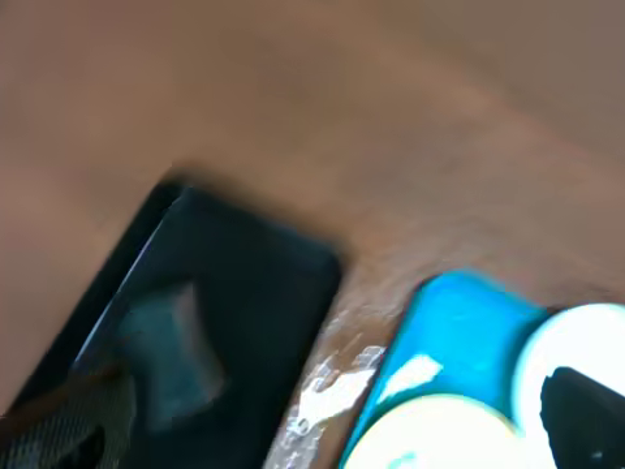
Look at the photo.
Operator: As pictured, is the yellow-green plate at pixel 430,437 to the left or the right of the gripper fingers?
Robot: right
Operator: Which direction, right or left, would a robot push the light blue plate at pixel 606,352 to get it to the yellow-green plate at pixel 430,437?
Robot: left
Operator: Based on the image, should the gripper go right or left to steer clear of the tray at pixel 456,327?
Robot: left
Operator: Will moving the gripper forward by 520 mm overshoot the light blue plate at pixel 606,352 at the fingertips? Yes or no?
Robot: yes
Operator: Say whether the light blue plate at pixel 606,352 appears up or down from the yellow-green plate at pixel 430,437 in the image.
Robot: up
